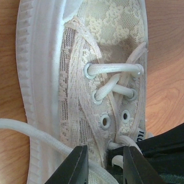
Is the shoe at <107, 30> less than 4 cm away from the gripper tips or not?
nope
